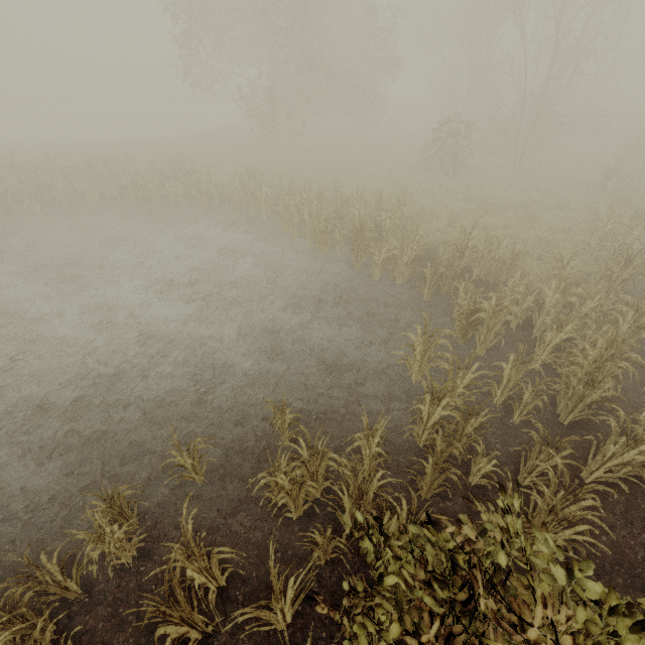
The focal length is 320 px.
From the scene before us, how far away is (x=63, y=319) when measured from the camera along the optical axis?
30.7 ft

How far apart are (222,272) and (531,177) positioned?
17799 mm

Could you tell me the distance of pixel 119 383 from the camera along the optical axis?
7566 mm

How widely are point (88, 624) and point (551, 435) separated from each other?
8.27 meters

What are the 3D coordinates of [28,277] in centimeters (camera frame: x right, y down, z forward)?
(-1008, -154, 1107)

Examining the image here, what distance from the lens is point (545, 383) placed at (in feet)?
24.8

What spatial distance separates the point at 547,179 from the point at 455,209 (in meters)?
7.99

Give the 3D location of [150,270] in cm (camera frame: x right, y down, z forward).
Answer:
(-611, -185, 1148)

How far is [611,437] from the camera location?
5250 millimetres

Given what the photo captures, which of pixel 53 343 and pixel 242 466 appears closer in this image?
pixel 242 466

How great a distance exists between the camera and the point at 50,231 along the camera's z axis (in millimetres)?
13828

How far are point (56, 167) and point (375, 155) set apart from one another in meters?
18.9

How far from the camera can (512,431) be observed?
6.58 metres

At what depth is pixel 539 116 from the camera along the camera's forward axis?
55.4 feet

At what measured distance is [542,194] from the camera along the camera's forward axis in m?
16.5

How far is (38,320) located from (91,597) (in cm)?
789

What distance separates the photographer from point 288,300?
1009cm

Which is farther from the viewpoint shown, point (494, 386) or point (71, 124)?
point (71, 124)

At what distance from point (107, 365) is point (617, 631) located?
9.40 m

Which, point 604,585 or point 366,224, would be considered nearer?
point 604,585

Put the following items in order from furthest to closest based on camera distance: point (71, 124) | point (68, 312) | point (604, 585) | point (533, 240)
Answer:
point (71, 124) > point (533, 240) > point (68, 312) > point (604, 585)

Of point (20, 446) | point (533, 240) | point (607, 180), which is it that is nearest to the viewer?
point (20, 446)

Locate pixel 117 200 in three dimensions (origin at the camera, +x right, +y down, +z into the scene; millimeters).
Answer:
(-10592, -6324, 16656)
